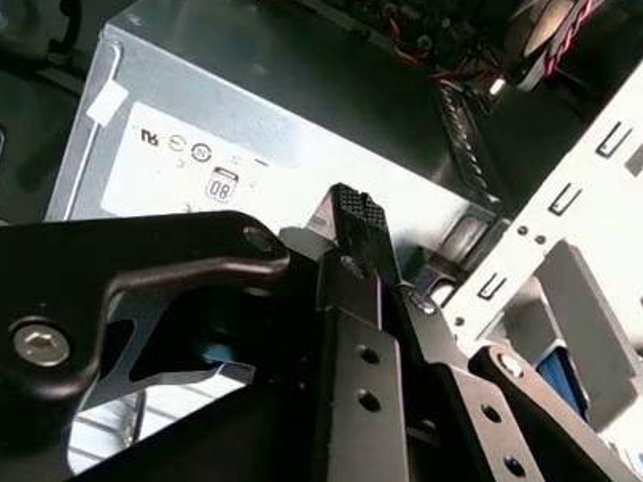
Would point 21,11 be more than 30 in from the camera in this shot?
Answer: No.
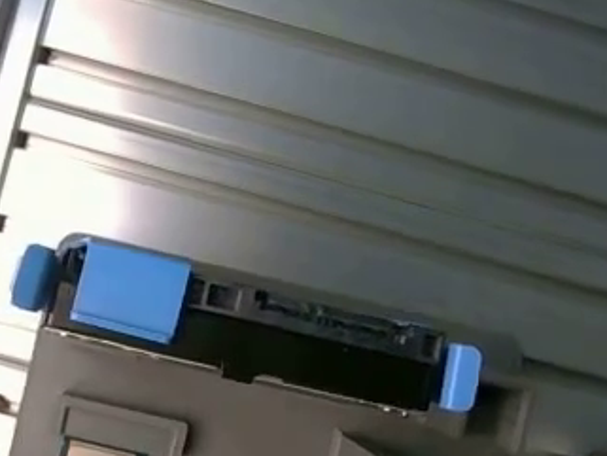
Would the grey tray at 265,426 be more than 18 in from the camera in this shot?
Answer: No.
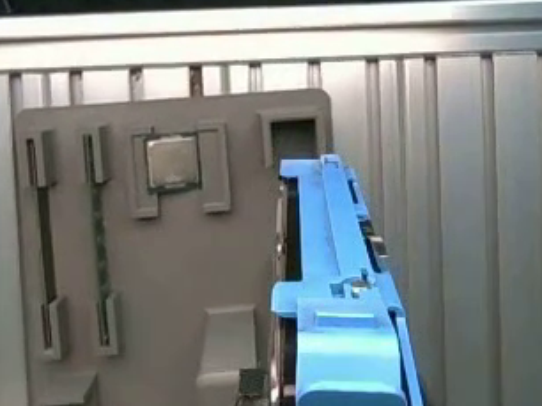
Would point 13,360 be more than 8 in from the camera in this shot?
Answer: Yes.
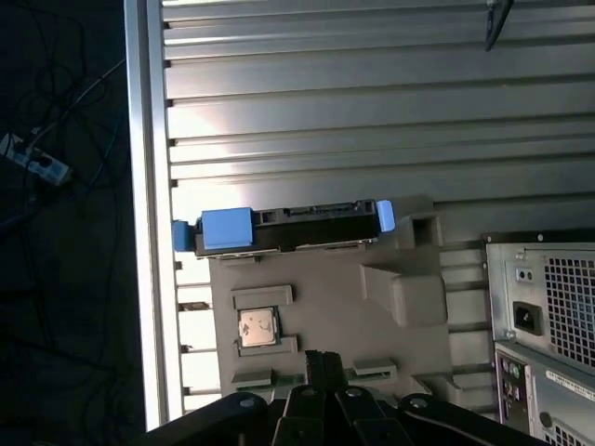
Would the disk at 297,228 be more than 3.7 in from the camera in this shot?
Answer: Yes.
